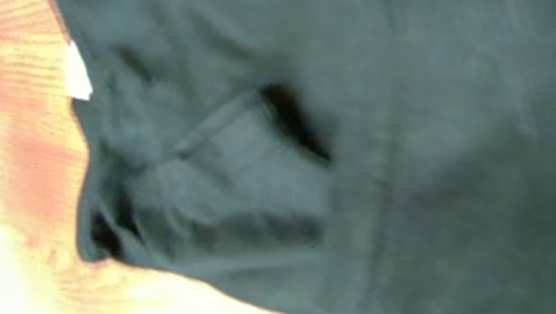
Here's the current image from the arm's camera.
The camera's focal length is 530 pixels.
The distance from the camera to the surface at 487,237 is 0.179m.
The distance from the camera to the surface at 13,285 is 0.531m.
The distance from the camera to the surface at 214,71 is 0.244m.
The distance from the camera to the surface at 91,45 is 0.301m.
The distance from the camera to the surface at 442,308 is 0.198m.
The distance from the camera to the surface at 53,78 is 0.339m.
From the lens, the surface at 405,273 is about 0.205m away.
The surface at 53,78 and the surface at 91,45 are 0.053m apart.
